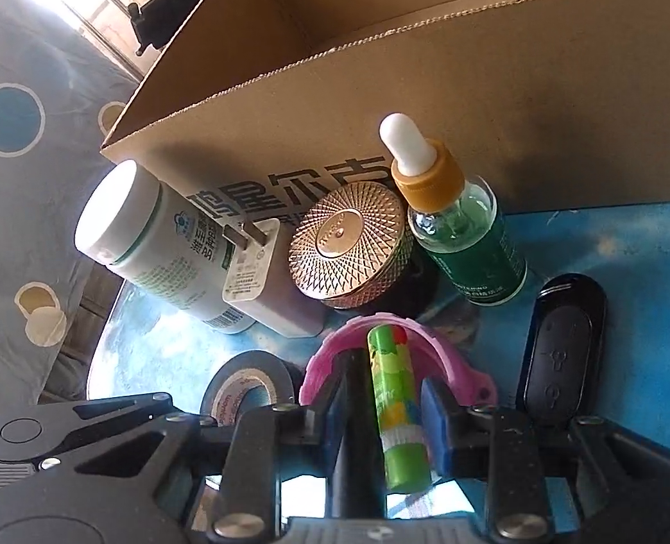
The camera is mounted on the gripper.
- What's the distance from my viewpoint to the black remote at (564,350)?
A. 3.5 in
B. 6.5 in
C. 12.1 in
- B.
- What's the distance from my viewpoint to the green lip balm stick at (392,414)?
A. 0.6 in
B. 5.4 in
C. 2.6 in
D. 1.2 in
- B.
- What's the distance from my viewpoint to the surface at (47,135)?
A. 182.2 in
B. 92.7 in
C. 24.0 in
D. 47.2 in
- D.
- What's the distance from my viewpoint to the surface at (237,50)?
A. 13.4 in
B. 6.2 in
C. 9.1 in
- A.
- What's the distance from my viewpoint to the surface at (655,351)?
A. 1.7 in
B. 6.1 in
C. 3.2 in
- B.
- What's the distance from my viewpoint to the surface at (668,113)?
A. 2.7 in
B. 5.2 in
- B.
